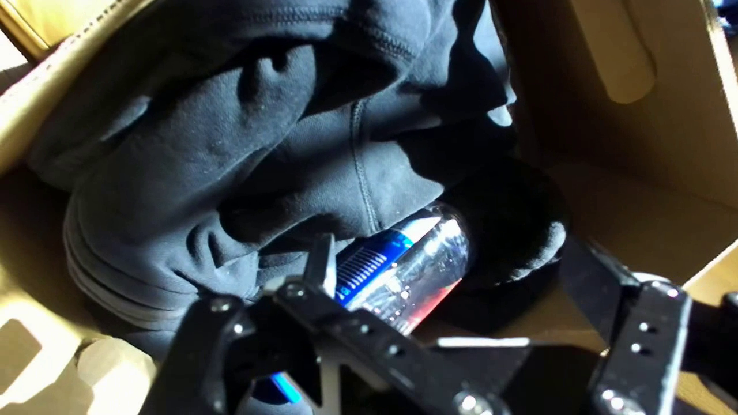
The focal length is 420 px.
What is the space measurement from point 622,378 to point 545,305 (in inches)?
10.76

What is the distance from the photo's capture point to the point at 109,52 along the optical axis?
0.176 m

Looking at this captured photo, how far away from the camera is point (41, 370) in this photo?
0.717 ft

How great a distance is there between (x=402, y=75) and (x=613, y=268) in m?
0.126

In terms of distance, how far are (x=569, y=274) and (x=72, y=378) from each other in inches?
10.06

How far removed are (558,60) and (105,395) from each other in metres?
0.363

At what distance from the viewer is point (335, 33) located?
0.183m

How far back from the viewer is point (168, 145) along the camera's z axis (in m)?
0.204

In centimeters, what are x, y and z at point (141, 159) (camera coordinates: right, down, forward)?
(-11.3, -2.4, 20.8)

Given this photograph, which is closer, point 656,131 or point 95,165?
point 95,165

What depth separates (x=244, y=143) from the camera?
0.699 ft

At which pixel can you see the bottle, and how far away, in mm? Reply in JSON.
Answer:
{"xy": [414, 268], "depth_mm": 311}

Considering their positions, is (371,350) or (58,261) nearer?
(371,350)

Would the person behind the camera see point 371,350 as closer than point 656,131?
Yes

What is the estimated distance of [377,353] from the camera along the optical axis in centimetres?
8.5

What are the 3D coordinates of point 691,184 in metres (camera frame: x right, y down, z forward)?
(0.228, -0.017, 0.302)

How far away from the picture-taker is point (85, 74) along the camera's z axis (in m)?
0.189

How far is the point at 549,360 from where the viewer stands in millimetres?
92
